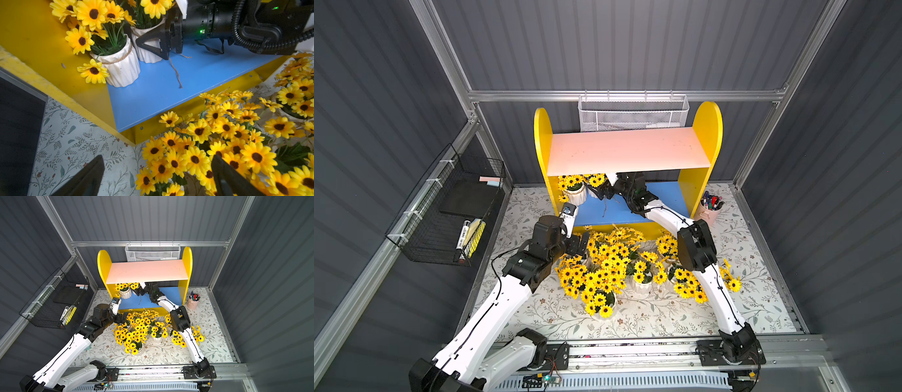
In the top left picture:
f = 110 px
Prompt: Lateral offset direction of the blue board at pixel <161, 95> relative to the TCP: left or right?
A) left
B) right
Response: B

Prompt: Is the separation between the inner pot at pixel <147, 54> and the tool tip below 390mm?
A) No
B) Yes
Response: B

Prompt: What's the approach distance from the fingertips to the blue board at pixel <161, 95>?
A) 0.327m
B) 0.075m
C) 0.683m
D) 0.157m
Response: D

